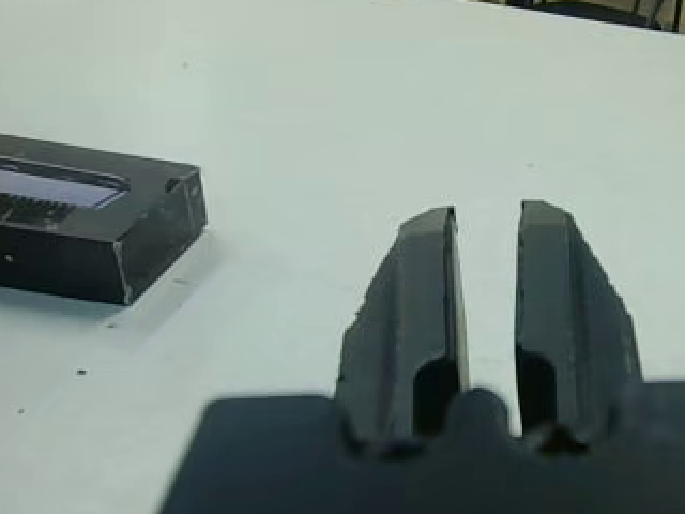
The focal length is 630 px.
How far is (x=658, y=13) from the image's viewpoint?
2.367 metres

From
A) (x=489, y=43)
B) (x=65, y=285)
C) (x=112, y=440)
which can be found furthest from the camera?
(x=489, y=43)

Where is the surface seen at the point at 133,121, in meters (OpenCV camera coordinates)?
(-0.106, -0.072, 0.367)

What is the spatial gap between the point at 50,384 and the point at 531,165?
240 mm

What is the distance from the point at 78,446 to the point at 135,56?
1.114 feet

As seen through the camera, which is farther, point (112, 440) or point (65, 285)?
point (65, 285)

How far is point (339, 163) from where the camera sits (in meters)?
0.330

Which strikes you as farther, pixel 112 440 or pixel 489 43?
pixel 489 43

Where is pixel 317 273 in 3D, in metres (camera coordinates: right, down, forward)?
(-0.009, 0.006, 0.246)

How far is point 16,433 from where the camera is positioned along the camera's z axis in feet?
0.609

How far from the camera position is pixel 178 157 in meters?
0.330

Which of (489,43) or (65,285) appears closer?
(65,285)

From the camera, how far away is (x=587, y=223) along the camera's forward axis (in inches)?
11.00

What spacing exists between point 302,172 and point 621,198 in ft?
0.522

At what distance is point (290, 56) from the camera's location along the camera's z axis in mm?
482

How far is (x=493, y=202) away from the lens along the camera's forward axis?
29.6cm

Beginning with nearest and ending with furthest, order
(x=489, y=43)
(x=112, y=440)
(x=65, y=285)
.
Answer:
(x=112, y=440) → (x=65, y=285) → (x=489, y=43)

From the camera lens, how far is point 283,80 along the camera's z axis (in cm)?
43.5

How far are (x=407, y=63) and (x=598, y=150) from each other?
0.190 metres

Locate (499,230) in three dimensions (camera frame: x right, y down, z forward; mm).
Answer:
(68, -12, 273)

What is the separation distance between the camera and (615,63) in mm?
530

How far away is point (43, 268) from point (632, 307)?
203 mm

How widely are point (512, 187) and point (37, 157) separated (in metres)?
0.198
